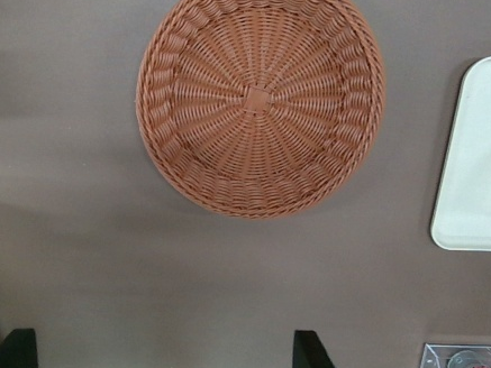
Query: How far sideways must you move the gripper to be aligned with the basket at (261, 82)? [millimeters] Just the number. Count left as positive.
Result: -91
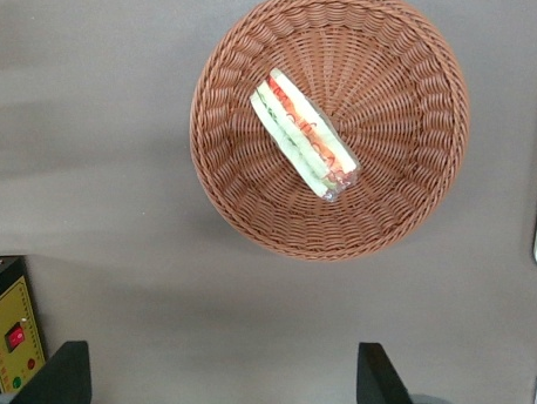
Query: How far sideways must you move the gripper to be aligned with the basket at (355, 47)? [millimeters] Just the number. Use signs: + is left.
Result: -116
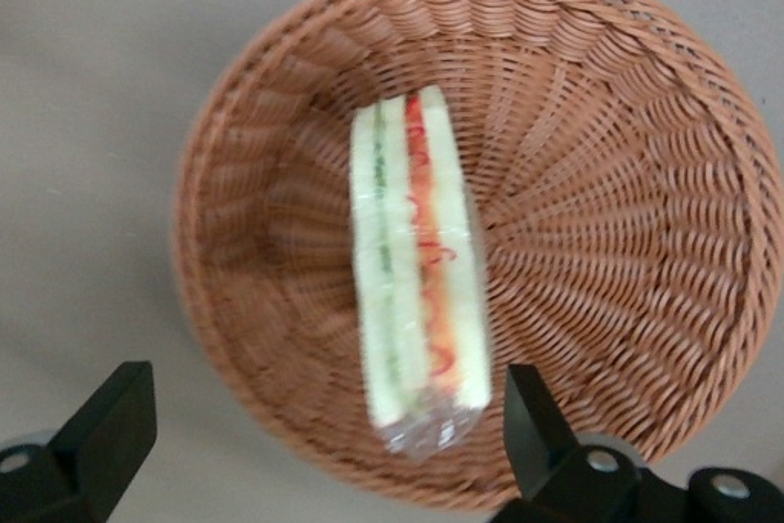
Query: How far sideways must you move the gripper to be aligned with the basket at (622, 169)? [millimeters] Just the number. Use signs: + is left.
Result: -139
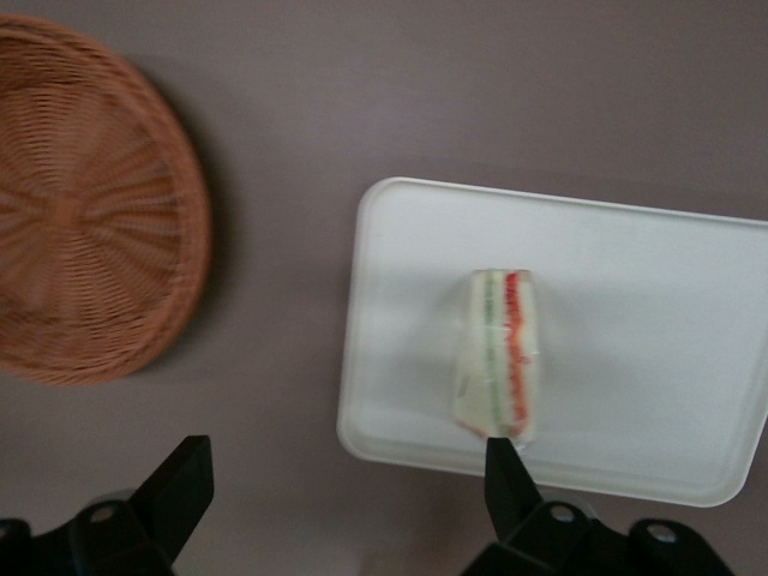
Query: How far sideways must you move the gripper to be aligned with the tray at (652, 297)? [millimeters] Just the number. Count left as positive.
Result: -241
